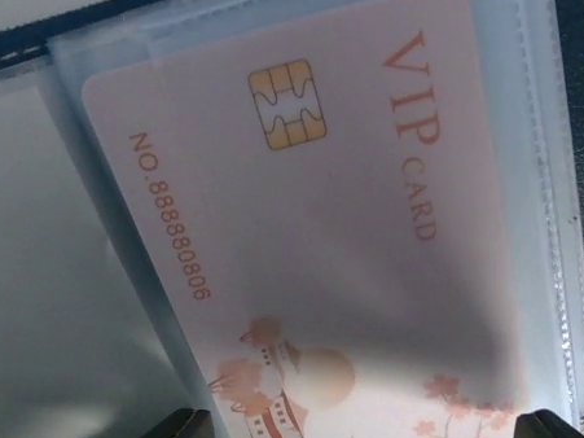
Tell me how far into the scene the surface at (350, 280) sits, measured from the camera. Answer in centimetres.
About 9.0 cm
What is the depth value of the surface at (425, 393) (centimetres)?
About 9.8 cm
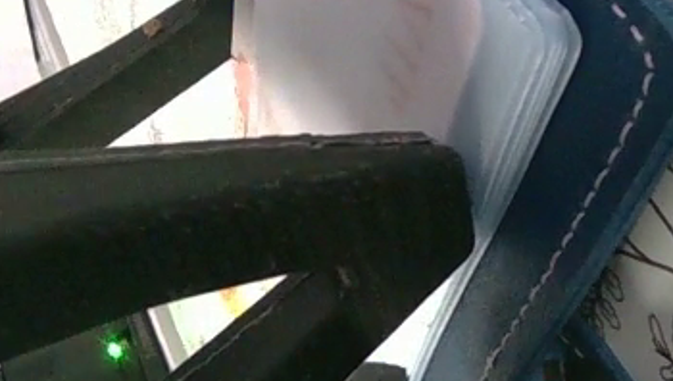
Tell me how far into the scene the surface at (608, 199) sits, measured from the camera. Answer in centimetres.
About 7.7 cm
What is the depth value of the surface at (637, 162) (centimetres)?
About 7.2 cm
